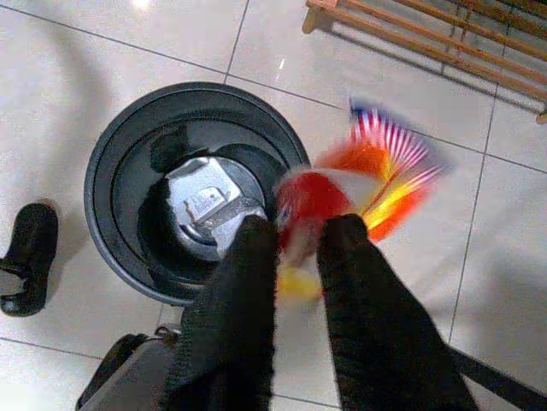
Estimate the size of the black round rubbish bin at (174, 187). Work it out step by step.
Real size ≈ 24.0 cm
Endpoints: (104, 259), (261, 100)
Size in the image = √((261 − 104)² + (259 − 100)²) = 223 px
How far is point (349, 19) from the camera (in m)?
0.630
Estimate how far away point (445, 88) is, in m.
0.687
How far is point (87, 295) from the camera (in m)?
0.580
